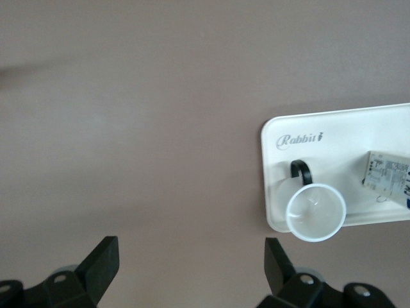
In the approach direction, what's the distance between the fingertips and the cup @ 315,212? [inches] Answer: 11.9
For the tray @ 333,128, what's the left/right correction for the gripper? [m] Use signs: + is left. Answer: -0.245
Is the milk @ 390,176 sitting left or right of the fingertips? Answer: right
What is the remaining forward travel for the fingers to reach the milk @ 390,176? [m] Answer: 0.248
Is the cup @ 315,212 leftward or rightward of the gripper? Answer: right
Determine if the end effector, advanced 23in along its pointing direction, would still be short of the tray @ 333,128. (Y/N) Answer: N
